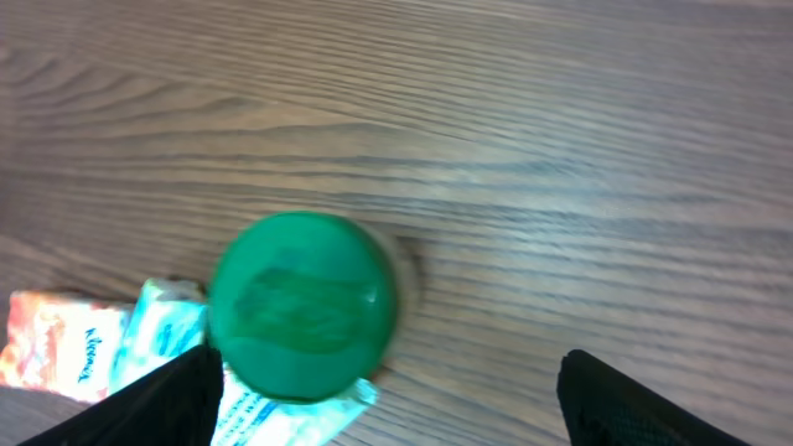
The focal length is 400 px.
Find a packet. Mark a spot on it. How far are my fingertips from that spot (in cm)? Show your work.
Where the fingertips would meet: at (391, 369), depth ~ 9.5 cm
Packet: at (67, 327), depth ~ 21.5 cm
Forward = object depth - fingertip depth = 21.5 - 9.5 = 12.0 cm
Right of the fingertips ~ -17.5 cm
Down from the fingertips ~ 2.3 cm
Straight-line distance = sqrt(forward**2 + right**2 + down**2) = sqrt(12.0**2 + (-17.5)**2 + 2.3**2) = 21.3 cm
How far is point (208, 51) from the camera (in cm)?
24.8
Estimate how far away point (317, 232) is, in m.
0.136
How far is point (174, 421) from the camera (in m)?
0.075
